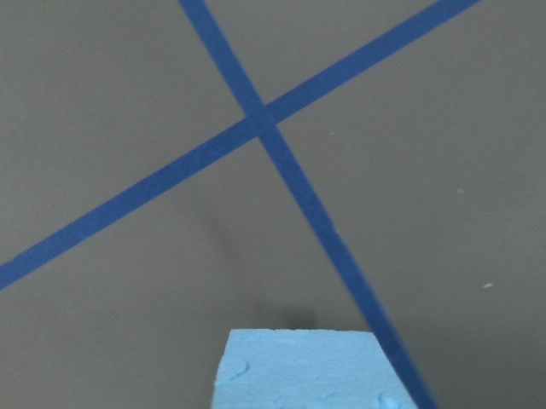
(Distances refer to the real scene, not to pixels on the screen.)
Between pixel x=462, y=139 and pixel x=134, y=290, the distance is 0.17m.
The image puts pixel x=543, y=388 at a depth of 0.20m.
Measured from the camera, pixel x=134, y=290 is 0.19m away.
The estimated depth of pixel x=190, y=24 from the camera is 0.18m.
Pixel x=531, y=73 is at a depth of 0.18m.
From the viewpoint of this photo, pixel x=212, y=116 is 0.19m away.
